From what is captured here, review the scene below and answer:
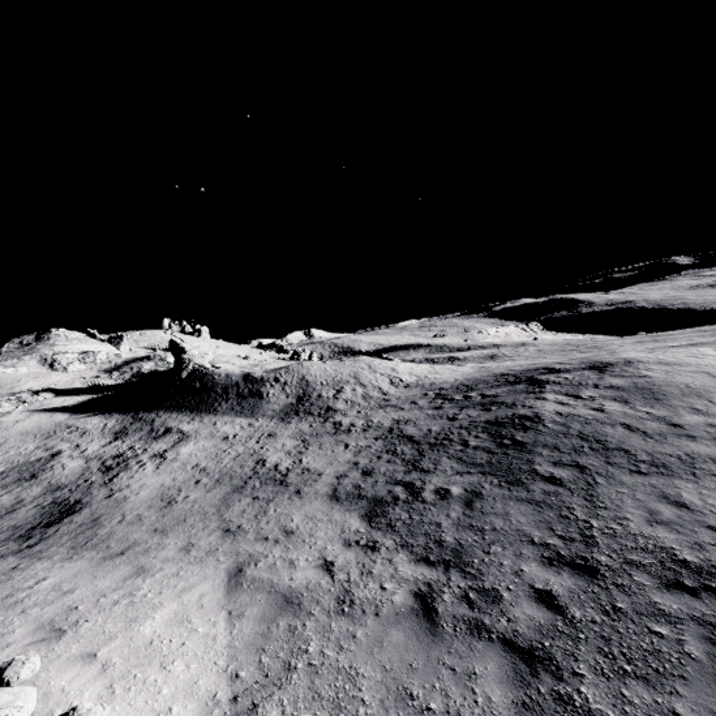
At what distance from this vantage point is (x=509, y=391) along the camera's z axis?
793 inches

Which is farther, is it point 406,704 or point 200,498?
point 200,498

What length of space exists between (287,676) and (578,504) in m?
6.75

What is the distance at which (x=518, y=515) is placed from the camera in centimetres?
931

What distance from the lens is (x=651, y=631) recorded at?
19.5 ft

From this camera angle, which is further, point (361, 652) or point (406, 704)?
point (361, 652)

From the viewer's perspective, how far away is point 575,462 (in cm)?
1123

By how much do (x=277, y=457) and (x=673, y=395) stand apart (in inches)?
600

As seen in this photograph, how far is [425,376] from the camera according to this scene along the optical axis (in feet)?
109

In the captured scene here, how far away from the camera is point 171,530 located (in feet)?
39.5

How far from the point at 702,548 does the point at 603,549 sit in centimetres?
155

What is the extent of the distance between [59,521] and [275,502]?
8166mm

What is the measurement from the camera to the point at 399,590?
769 cm

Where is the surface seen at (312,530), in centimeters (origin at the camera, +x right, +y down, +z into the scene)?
(-113, 425, 1049)

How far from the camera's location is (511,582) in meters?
7.38

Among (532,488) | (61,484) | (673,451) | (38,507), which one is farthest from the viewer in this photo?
(61,484)

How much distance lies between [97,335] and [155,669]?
59.8 m

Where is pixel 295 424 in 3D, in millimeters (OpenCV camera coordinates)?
(-3513, 3736, 23532)

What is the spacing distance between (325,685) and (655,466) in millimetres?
9073

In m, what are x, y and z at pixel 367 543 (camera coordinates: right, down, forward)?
(0.20, 4.13, 9.50)

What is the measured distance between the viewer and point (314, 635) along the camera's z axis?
6966 mm

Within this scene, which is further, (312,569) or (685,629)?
(312,569)

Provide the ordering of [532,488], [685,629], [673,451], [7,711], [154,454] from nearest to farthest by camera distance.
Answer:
[7,711] → [685,629] → [532,488] → [673,451] → [154,454]
